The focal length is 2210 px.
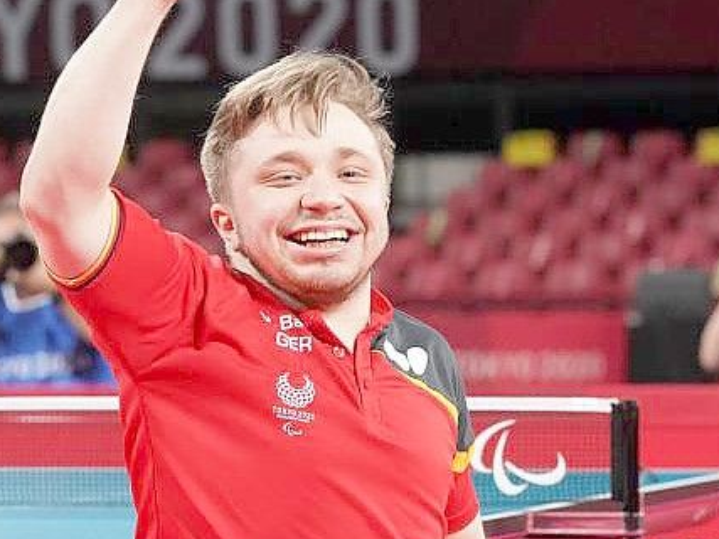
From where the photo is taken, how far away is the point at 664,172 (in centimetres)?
1302

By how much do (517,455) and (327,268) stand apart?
8.69 feet

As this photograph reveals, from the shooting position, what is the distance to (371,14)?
13.2 m

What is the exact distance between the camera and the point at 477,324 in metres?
10.4

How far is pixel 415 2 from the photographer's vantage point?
521 inches

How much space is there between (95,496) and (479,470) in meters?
0.84

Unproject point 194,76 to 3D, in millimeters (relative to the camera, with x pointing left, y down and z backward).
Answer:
(973, -1139, -13167)

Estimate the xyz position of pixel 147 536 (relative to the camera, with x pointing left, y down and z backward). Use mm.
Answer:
(237, 298, -2480)

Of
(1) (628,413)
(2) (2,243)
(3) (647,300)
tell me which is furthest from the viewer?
(3) (647,300)

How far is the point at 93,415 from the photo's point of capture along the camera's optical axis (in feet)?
18.4

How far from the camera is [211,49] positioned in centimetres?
1320

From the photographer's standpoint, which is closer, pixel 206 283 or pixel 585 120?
pixel 206 283

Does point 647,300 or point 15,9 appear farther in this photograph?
point 15,9

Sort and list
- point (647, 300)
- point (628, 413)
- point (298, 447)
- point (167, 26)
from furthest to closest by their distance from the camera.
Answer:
point (167, 26)
point (647, 300)
point (628, 413)
point (298, 447)

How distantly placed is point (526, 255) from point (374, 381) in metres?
9.67

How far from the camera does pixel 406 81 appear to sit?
1468 cm

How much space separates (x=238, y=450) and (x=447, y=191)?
1250 centimetres

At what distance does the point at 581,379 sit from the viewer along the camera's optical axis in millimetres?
10289

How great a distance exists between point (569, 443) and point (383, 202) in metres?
2.79

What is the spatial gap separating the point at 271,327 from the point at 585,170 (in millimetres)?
10597

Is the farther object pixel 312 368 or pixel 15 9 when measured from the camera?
pixel 15 9

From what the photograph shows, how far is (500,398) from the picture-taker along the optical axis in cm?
452

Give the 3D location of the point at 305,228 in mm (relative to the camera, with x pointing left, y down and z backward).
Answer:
(61, -47, -2514)
